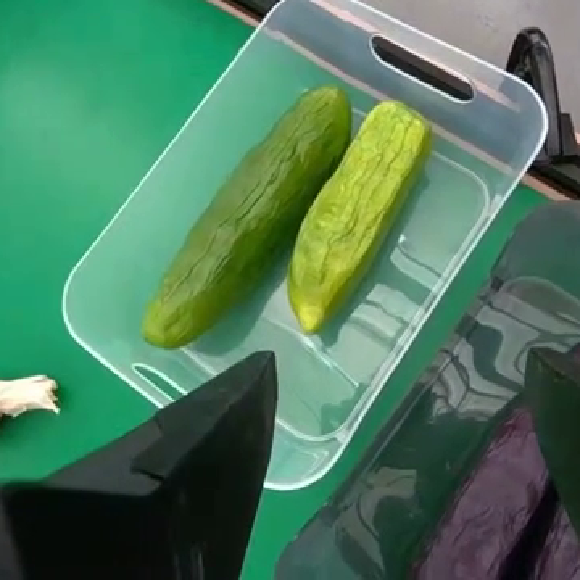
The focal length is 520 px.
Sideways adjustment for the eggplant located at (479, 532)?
Right by 0.045 meters.
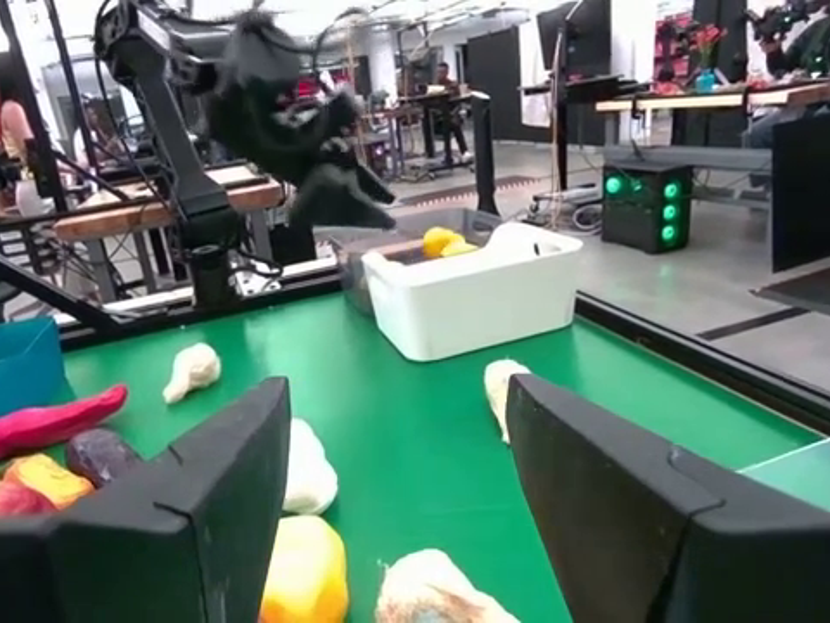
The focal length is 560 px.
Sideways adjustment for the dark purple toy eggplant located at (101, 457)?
Left by 0.174 meters.
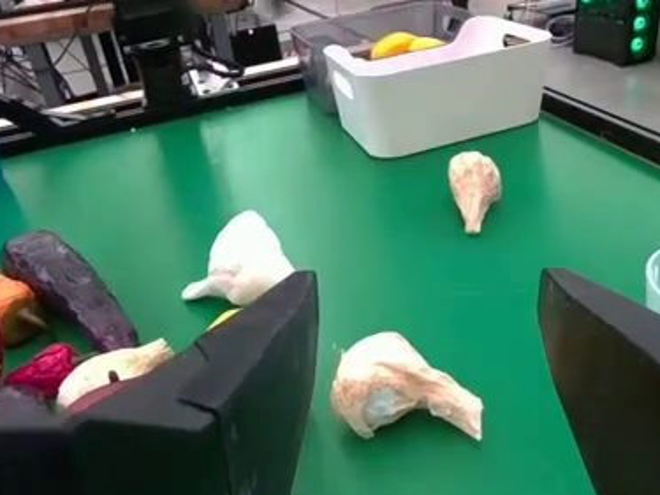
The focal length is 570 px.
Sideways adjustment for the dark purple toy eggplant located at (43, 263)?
Left by 0.214 meters.
